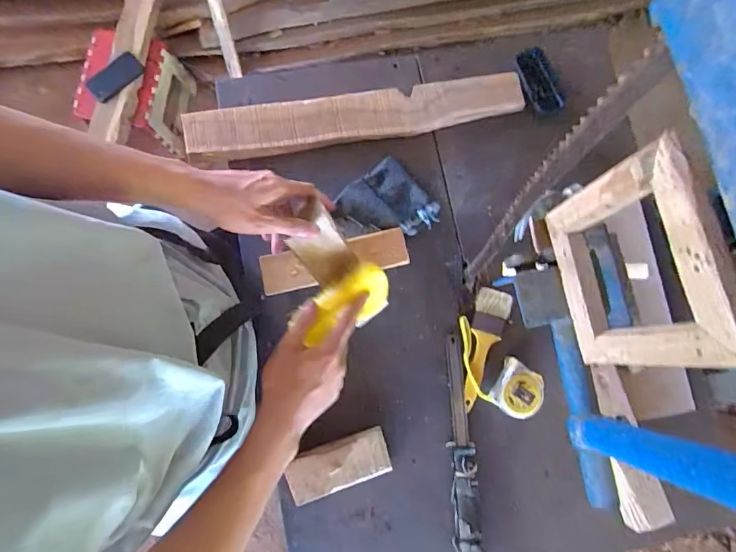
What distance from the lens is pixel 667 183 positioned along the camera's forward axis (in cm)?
26.8

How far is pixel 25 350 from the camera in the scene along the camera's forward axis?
22.0 cm

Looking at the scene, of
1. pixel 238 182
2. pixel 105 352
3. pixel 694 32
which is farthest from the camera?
pixel 238 182

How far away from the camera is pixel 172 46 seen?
130.9 centimetres

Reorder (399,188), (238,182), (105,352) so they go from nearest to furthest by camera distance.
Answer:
1. (105,352)
2. (238,182)
3. (399,188)

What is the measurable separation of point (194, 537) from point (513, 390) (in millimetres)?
429

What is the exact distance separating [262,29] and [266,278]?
105.8cm

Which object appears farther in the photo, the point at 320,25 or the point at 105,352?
the point at 320,25

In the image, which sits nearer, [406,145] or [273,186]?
[273,186]

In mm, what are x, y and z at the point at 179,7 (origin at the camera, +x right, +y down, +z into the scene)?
(-542, -772, 1255)

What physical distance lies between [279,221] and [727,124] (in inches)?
14.64

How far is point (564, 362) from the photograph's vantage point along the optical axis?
41.0cm

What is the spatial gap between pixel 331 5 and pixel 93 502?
4.606ft

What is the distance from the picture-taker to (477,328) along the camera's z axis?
63.4 centimetres

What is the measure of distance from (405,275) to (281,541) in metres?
1.048

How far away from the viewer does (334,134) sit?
2.164 feet

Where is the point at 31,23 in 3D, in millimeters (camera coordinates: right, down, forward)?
(-1001, -753, 1301)

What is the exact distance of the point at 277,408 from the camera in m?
0.427

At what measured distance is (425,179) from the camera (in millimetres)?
670

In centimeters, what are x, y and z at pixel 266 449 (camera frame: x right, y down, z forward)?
(-9.5, 16.2, 40.8)

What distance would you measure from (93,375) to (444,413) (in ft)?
1.548

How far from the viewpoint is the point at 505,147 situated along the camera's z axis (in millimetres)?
674

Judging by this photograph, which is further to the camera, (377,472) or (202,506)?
(377,472)
